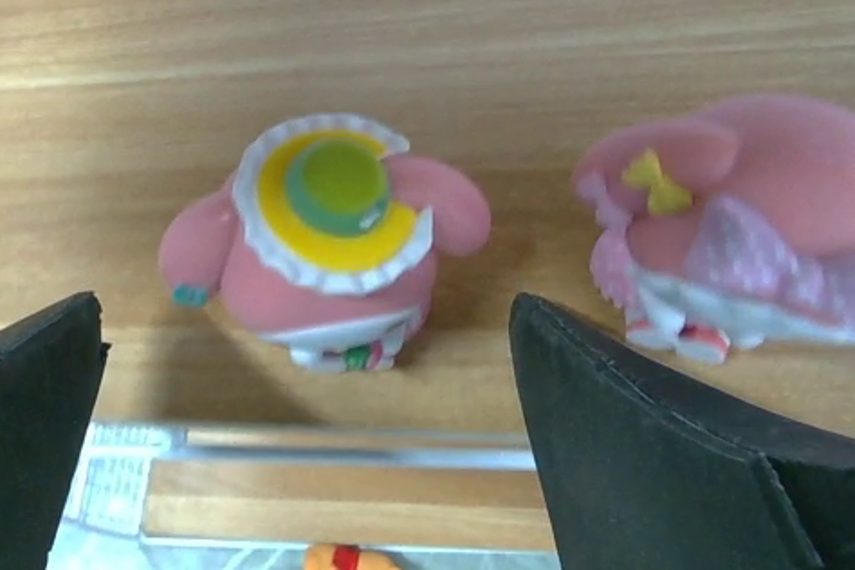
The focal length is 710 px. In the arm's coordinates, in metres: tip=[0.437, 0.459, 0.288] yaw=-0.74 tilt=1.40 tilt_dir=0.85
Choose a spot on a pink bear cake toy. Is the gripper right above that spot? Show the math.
Pink bear cake toy: at (318, 244)
Spot straight below the gripper: (304, 311)
Error right in the picture ≈ 0.010 m
Error up in the picture ≈ -0.007 m, ignoring height (the point only appears above the landing spot because of the viewpoint)
Picture right, in the arm's axes = (cos(yaw), sin(yaw)) = (cos(-0.74), sin(-0.74)) = (0.738, -0.674)
Picture up, in the arm's axes = (-sin(yaw), cos(yaw)) = (0.674, 0.738)
Move = error right × picture right + error up × picture up = 0.010 × (0.738, -0.674) + (-0.007) × (0.674, 0.738) = (0.003, -0.012) m
New position = tip + move = (0.437, 0.459) + (0.003, -0.012) = (0.440, 0.447) m
Distance to move = √(0.003² + (-0.012)²) = 0.012 m
Lined up (within 0.02 m)? 0.012 < 0.02, so yes
